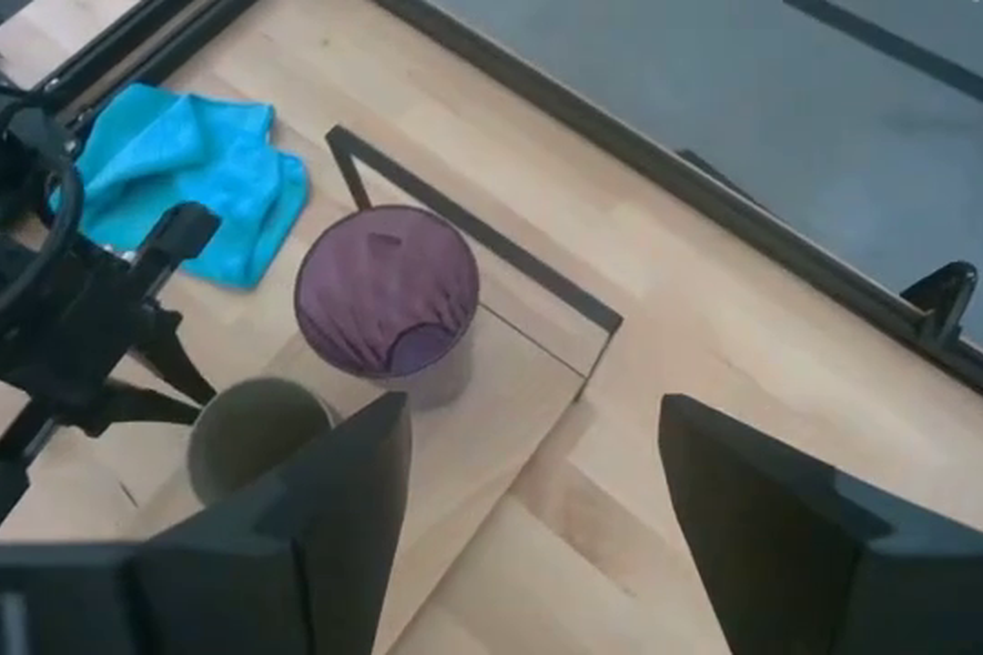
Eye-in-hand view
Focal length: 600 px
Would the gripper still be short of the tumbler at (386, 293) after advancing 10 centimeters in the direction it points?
yes
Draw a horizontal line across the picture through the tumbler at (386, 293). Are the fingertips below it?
yes
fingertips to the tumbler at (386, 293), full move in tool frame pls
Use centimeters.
left 8.0 centimeters, down 5.8 centimeters, forward 27.1 centimeters
